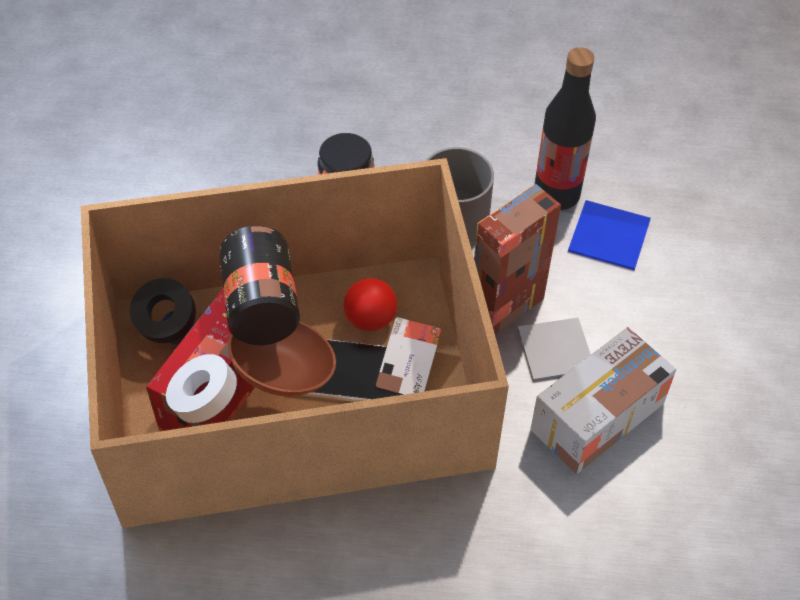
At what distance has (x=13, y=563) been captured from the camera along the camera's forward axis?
1.252 m

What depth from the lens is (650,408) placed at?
4.411 feet

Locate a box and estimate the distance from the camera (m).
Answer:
(516, 254), 1.316 m

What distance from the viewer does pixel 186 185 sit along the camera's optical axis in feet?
5.086

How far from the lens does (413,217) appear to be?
4.641 ft

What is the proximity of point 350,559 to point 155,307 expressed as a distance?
39.3cm

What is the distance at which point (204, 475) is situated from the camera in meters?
1.216

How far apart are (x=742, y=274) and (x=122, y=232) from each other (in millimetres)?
733

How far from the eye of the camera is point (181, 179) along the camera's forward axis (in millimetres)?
1556

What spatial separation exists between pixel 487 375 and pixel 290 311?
210 millimetres

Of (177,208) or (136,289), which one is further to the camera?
(136,289)

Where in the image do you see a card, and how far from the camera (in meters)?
(408, 357), 1.375 meters

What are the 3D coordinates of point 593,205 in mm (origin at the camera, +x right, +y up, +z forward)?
(243, 118, 1532)

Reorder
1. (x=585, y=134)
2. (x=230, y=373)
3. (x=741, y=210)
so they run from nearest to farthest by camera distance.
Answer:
(x=230, y=373) < (x=585, y=134) < (x=741, y=210)

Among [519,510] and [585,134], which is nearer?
[519,510]

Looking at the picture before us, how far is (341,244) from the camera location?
1431 mm

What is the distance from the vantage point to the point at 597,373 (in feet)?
4.286

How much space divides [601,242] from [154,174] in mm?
571

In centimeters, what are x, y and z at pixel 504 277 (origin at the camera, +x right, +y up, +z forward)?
(11.4, 2.5, 133.4)
